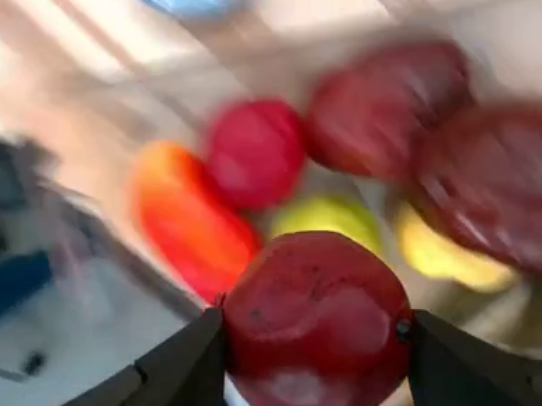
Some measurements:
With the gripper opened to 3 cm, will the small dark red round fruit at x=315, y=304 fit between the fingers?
No
